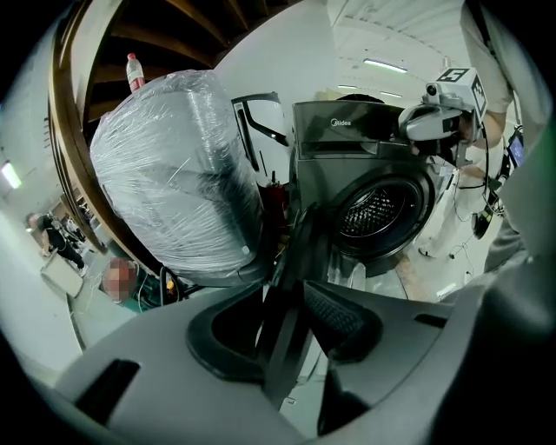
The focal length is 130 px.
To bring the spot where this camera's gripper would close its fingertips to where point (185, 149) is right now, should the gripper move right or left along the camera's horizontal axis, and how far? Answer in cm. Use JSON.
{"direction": "left", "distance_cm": 29.0}

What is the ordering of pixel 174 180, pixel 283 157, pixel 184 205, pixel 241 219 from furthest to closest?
pixel 283 157, pixel 241 219, pixel 184 205, pixel 174 180

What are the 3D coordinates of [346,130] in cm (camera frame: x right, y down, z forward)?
(15.3, -20.2, 24.5)

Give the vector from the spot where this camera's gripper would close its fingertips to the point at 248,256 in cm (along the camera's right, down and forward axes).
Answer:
(-15.4, 12.9, 51.3)

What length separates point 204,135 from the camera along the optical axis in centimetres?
34.1

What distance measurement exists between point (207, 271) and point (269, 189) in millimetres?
662

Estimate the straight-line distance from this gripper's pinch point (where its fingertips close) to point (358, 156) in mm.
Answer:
325

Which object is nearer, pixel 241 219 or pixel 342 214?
pixel 342 214

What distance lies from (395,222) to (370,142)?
1.486 feet

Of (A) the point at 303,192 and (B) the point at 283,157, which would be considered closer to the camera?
(A) the point at 303,192

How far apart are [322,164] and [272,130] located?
89.4cm

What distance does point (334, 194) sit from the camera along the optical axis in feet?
1.153

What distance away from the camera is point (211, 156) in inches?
14.94

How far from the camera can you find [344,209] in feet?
1.246

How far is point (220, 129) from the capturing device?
383 millimetres

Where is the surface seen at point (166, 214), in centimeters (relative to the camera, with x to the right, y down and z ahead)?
(-40.9, -2.0, 39.2)

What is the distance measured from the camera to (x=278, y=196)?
94.5 centimetres

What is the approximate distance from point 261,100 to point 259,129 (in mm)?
240

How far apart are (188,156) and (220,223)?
0.262 metres

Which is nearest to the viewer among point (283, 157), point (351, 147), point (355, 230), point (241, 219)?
point (351, 147)

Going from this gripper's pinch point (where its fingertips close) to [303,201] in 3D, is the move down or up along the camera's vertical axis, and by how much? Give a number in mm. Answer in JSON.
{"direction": "up", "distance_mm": 109}

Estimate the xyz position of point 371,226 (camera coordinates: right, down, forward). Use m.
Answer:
(0.497, 0.036, 0.618)

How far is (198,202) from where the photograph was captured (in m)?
0.404

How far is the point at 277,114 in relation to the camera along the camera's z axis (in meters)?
0.911

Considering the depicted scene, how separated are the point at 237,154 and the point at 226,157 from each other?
12.4 cm

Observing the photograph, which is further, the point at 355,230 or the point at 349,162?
the point at 355,230

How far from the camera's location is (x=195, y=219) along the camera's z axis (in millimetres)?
432
